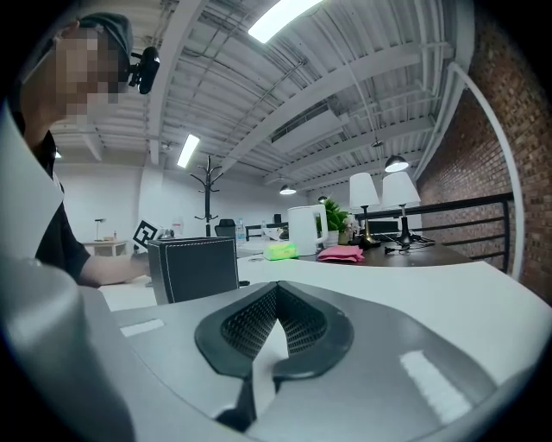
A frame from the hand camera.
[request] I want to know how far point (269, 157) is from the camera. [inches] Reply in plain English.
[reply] Point (269, 157) has a depth from the camera of 145.7 in.
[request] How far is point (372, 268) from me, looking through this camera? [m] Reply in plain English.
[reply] The camera sees point (372, 268) at a depth of 0.292 m.
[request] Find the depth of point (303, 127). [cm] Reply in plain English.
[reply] Point (303, 127) lies at roughly 211.4 cm from the camera.
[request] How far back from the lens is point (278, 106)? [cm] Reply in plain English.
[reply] In this image, the depth of point (278, 106) is roughly 194.4 cm.
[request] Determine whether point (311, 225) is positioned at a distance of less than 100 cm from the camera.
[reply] yes
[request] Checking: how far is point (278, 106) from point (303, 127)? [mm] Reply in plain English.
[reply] Going straight from point (278, 106) to point (303, 127) covers 604 mm.
